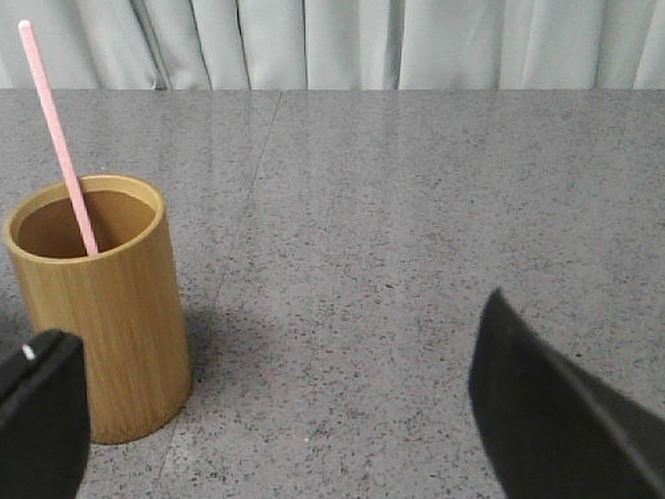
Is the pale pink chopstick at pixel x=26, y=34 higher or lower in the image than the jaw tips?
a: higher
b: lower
a

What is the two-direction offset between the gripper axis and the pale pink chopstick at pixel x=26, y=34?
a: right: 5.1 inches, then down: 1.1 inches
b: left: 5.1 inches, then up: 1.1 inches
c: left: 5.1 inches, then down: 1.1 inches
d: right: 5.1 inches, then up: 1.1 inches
b

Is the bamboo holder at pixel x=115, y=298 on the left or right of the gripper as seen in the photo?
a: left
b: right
a

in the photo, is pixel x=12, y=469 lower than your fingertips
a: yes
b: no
a

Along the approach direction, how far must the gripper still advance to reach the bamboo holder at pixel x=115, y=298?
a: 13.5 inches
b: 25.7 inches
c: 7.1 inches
c

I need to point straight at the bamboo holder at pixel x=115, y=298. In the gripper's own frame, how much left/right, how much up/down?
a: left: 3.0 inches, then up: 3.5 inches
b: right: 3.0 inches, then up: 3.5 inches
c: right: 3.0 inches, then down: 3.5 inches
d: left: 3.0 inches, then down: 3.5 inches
d

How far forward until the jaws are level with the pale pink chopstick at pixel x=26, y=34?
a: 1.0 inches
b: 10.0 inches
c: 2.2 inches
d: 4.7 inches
b

